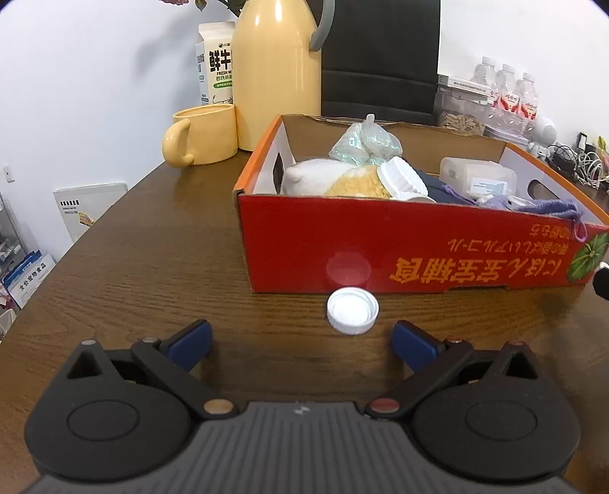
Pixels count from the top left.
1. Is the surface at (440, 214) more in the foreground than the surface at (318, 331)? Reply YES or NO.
YES.
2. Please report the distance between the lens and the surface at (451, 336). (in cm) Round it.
15
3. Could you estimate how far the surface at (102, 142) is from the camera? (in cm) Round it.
66
